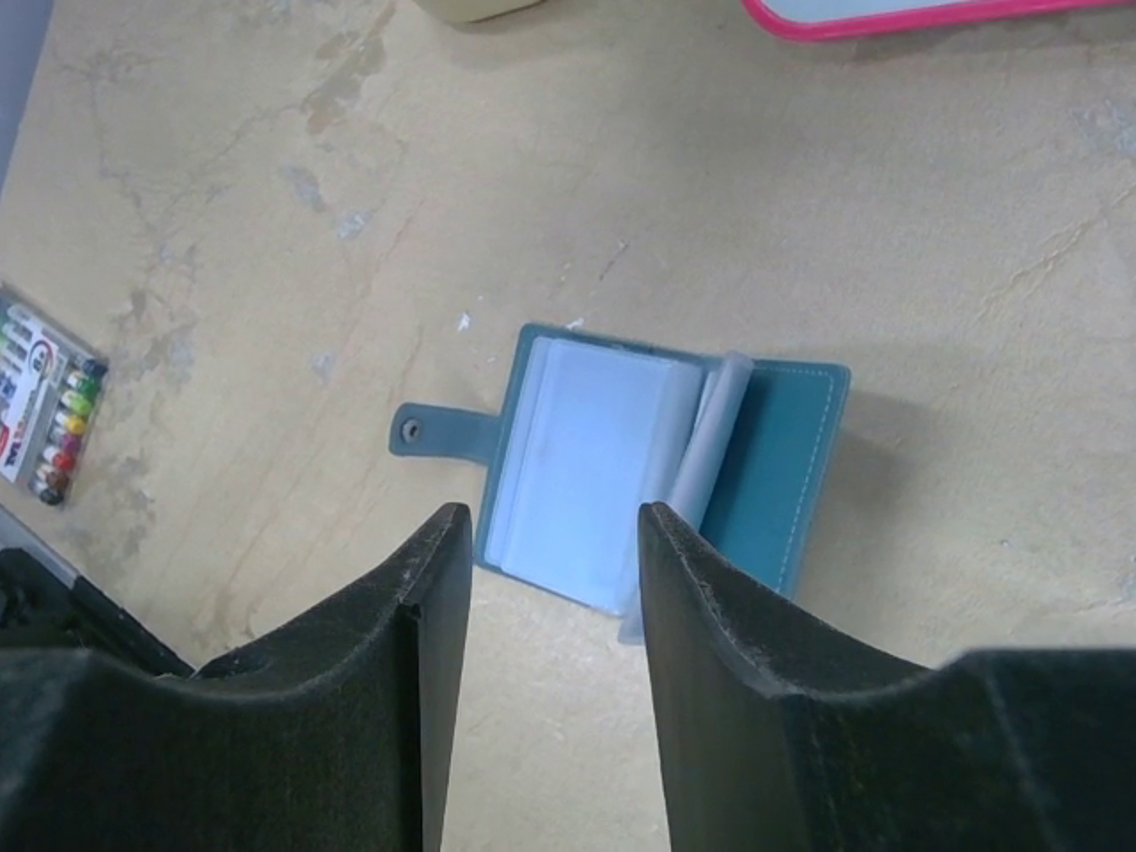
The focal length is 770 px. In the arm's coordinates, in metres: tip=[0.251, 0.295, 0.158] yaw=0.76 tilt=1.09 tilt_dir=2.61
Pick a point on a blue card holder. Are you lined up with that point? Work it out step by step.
Blue card holder: at (758, 519)
Spot straight below the gripper: (746, 526)
Offset right in the picture ≈ 0.016 m
Offset up in the picture ≈ 0.001 m
Picture right, in the arm's axes = (cos(yaw), sin(yaw)) = (cos(0.76), sin(0.76)) = (0.725, 0.689)
Picture up, in the arm's axes = (-sin(yaw), cos(yaw)) = (-0.689, 0.725)
Move = offset right · picture right + offset up · picture up = 0.016 · (0.725, 0.689) + 0.001 · (-0.689, 0.725) = (0.011, 0.012) m
New position = tip + move = (0.251, 0.295) + (0.011, 0.012) = (0.262, 0.307) m
Length of the move = √(0.011² + 0.012²) = 0.016 m
Lined up (within 0.02 m)? 0.016 < 0.02, so yes
